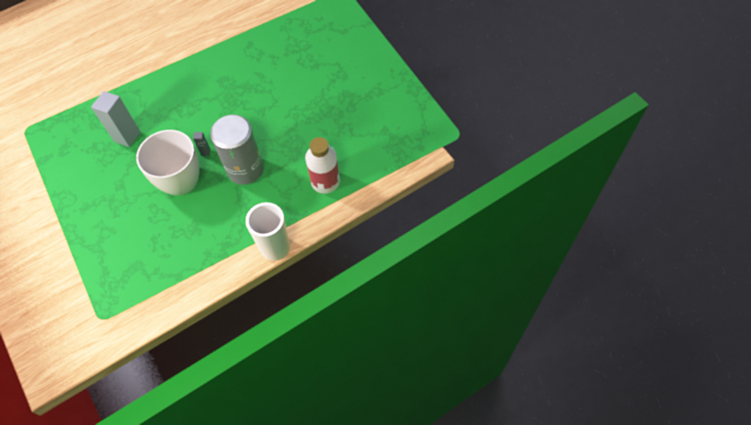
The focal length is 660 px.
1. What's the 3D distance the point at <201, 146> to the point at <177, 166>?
6 cm
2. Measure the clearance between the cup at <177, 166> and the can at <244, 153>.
4 cm
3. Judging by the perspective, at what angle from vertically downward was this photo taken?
28 degrees
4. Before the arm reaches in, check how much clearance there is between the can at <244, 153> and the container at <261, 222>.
10 cm
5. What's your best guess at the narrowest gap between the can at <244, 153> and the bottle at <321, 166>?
9 cm
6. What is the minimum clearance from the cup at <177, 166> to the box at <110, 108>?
8 cm
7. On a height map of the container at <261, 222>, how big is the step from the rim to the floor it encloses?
10 cm
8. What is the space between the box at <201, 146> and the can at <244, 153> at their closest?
4 cm
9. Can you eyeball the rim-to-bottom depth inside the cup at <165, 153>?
8 cm
